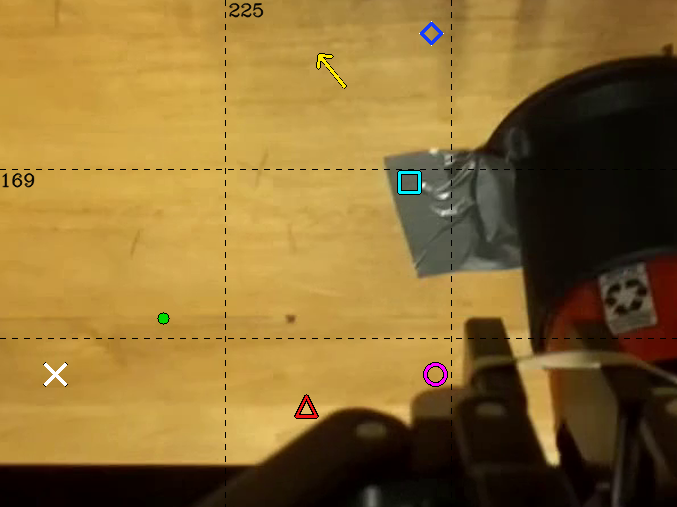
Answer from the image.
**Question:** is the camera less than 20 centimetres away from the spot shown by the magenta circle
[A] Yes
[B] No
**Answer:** B

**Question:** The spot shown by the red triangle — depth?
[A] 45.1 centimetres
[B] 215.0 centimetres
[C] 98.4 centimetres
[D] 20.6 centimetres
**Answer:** A

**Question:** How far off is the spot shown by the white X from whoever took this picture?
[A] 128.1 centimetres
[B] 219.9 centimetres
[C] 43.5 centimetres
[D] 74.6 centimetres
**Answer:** C

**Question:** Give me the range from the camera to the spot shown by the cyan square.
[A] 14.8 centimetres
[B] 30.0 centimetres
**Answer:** B

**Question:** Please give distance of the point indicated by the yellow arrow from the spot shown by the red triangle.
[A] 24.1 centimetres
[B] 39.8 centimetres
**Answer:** A

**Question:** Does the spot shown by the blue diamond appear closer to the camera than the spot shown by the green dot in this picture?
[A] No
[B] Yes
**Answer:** B

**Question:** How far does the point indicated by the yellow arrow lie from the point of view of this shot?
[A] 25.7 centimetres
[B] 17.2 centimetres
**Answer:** A

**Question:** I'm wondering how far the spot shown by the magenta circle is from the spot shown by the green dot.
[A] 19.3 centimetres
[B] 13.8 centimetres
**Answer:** B

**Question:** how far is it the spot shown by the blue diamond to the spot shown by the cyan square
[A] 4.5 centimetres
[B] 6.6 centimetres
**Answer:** B

